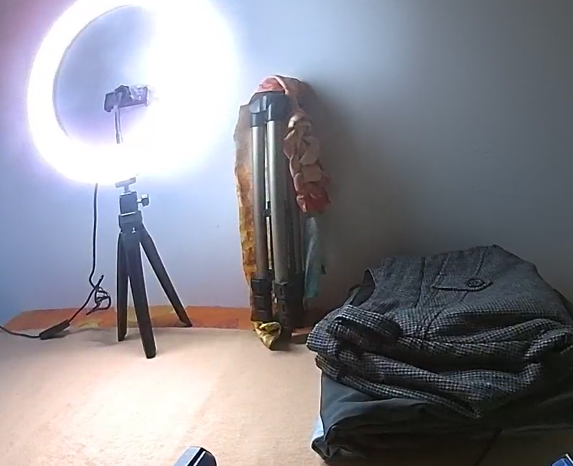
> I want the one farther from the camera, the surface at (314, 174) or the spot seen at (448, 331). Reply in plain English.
Of the two, the surface at (314, 174) and the spot seen at (448, 331), the farther is the surface at (314, 174).
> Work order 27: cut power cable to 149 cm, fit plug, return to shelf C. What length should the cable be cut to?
149 cm
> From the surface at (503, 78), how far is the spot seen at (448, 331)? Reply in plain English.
The straight-line distance between the surface at (503, 78) and the spot seen at (448, 331) is 35 centimeters.
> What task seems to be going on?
Possibly handling or stacking folded clothes
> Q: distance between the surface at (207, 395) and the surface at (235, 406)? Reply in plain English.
The surface at (235, 406) lies at a distance from the surface at (207, 395) of about 4 centimeters.
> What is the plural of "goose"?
The plural of "goose" is "geese".
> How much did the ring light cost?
Can't tell from the photo
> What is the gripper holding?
The gripper doesn't appear to be holding anything.
